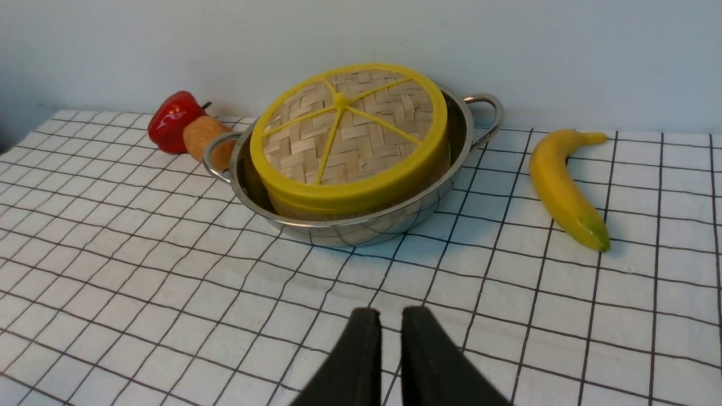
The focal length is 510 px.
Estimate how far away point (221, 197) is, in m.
0.660
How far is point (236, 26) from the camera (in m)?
0.694
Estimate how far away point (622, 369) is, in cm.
40.5
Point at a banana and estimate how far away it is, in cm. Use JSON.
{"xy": [572, 212], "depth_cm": 49.2}
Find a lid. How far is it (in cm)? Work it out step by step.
Position in the image: (347, 134)
Edge pixels: (251, 149), (445, 120)
Size in the image = sqrt((445 - 251)^2 + (149 - 120)^2) = 196 px
Real size: about 21.6 cm
Distance = focal length * real size / size in the image = 510 * 21.6 / 196 = 56.2 cm
